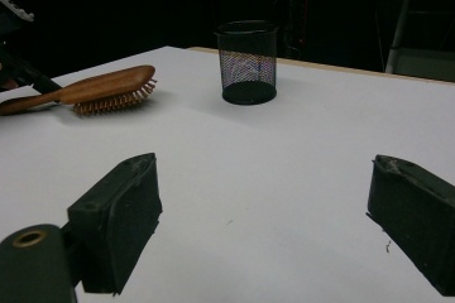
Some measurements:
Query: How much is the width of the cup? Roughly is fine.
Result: about 74 mm
